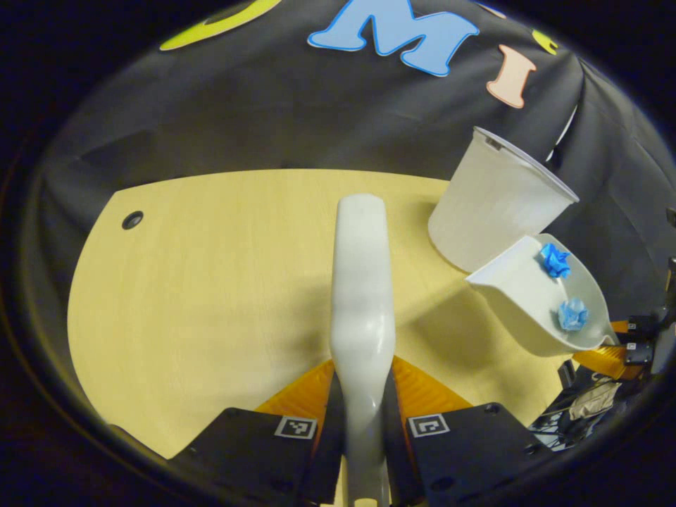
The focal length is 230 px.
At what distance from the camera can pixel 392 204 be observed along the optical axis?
440 millimetres

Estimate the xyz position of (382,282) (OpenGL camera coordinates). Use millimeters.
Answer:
(25, -18, -121)

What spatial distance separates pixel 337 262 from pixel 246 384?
0.193 meters

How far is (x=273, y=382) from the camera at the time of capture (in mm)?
199

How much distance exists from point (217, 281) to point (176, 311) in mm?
77

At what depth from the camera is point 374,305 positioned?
0.371ft

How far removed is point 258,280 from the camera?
0.283 m

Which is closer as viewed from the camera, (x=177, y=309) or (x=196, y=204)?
(x=177, y=309)

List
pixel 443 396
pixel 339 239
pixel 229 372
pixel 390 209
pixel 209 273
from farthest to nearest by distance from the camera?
1. pixel 390 209
2. pixel 209 273
3. pixel 229 372
4. pixel 339 239
5. pixel 443 396

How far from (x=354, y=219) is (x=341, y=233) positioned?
0.014m

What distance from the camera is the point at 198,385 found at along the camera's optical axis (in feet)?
0.570

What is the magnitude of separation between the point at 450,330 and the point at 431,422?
0.246 m

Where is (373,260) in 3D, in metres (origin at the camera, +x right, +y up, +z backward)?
(0.020, -0.004, -0.127)

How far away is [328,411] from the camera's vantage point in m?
0.081

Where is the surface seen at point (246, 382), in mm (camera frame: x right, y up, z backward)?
(-103, -155, -192)

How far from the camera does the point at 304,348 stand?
23.3 centimetres

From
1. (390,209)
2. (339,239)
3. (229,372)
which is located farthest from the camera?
(390,209)

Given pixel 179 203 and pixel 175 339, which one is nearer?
pixel 175 339

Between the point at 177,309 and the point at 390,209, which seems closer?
the point at 177,309

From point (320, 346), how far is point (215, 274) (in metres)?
0.176

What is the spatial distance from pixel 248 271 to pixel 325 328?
135mm

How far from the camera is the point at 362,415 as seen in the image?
0.294 ft

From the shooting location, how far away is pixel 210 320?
0.232m
